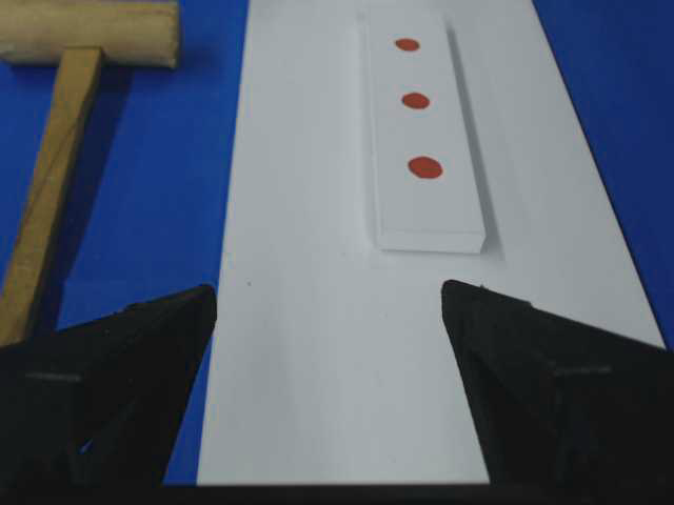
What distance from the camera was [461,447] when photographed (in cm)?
30.0

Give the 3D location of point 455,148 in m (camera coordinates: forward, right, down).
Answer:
(0.404, 0.072, -0.067)

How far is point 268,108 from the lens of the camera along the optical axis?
0.44 meters

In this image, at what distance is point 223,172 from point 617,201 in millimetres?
235

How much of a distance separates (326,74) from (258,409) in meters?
0.26

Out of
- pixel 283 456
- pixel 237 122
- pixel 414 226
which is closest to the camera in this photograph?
pixel 283 456

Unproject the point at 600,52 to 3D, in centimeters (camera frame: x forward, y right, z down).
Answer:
(50.5, 19.8, -15.6)

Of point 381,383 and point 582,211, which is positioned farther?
point 582,211

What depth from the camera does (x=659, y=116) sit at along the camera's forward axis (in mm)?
458

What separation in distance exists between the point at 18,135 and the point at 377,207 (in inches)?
8.91

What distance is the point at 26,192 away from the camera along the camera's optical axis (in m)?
0.39

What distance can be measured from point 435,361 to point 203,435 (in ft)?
0.37

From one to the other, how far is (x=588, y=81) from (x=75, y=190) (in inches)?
13.78

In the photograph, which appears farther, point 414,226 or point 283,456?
point 414,226

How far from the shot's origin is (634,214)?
1.313ft

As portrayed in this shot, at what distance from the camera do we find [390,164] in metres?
0.39

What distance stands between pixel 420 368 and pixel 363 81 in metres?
0.23

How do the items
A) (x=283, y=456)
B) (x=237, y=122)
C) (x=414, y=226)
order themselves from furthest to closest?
(x=237, y=122) > (x=414, y=226) > (x=283, y=456)

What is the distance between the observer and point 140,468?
0.414 feet

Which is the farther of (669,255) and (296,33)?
(296,33)

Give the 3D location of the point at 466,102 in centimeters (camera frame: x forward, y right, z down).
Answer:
(46.0, 8.9, -10.7)

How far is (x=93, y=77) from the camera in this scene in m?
0.43

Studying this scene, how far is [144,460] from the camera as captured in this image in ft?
0.42
